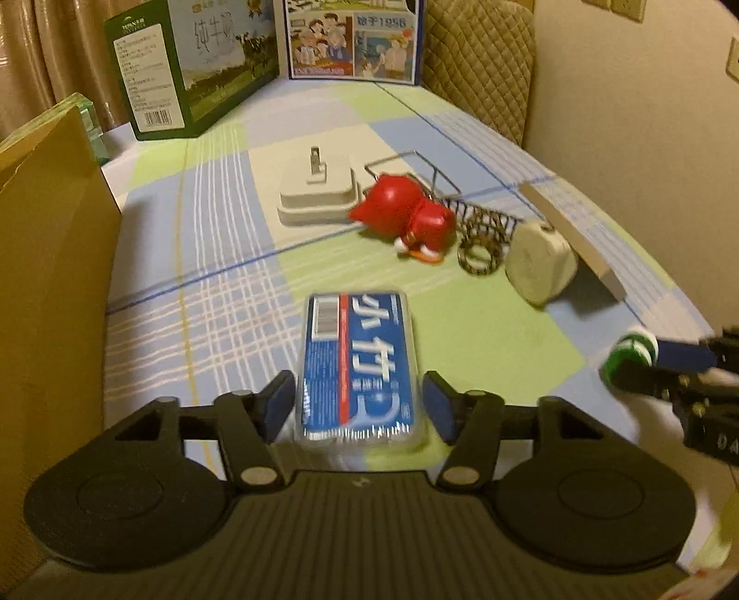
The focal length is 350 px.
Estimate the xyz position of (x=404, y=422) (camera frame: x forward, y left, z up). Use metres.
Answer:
(0.131, -0.017, -0.052)

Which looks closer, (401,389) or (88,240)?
(401,389)

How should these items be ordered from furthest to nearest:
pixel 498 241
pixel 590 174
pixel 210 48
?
pixel 590 174
pixel 210 48
pixel 498 241

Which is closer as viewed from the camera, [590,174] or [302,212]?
[302,212]

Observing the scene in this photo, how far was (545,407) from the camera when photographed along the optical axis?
0.082 m

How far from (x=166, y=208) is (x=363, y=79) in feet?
1.281

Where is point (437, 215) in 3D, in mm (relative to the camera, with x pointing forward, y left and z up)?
(221, -50, 51)

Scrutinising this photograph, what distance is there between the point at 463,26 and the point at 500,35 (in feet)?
0.359

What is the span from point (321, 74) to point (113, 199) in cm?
40.6

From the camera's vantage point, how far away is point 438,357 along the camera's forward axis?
0.190m

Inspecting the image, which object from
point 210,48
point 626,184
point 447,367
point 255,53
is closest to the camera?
point 447,367

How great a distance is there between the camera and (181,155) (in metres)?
0.351

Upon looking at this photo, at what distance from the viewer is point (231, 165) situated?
0.328 meters

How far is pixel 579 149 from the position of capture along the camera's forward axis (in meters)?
0.691

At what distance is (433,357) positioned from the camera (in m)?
0.190

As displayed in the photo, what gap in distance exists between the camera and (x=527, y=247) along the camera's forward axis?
0.196 m

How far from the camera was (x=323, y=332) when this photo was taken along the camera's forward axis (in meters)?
0.158

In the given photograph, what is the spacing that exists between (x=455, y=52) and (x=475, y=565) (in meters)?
0.759

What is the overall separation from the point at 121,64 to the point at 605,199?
3.285 feet

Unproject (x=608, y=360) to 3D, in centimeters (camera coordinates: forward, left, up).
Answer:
(16.4, -14.7, -4.0)

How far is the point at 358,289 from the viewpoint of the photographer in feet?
0.731

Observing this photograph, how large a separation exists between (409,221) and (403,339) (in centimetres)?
10.3

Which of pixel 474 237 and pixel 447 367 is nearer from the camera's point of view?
pixel 447 367
